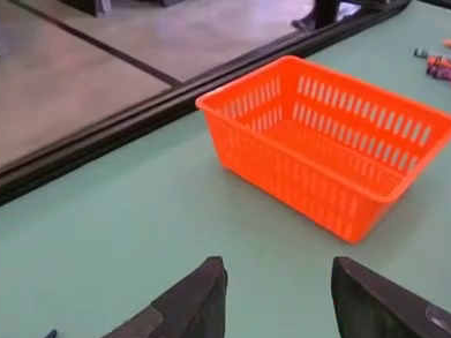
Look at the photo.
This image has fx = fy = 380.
what correction lines the end effector up with the orange bin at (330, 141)? horizontal and vertical
[centimetres]

right 6.4 / up 0.2

Teleop check — nudging the hand 40 cm forward, would it still be short of the orange bin? Return a boolean.

false

